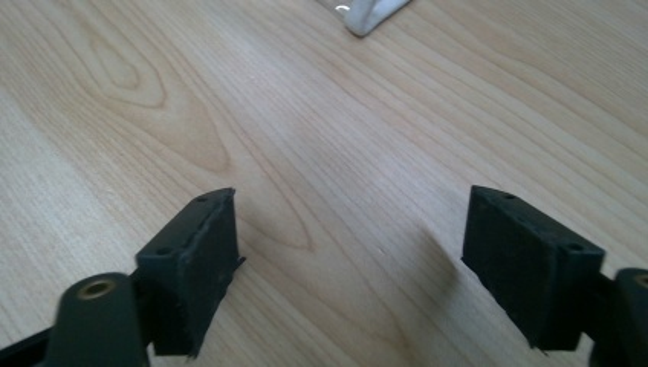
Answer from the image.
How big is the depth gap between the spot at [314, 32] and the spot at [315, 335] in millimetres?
46 mm

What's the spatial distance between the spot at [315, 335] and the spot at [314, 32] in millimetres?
120 mm

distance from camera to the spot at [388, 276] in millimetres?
107 mm

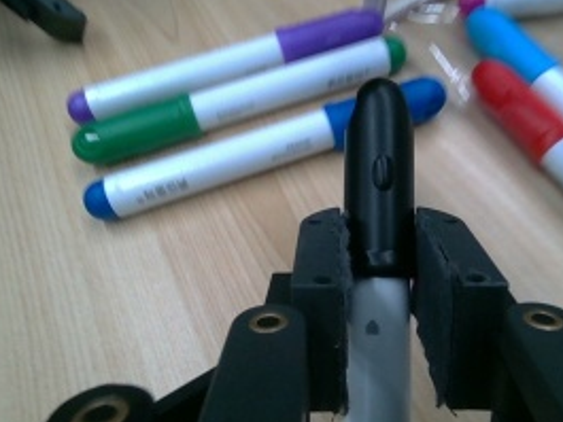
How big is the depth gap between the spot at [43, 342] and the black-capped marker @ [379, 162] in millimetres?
52 mm

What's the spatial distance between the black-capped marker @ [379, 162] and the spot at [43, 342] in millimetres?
120 mm

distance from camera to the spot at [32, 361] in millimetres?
151 mm

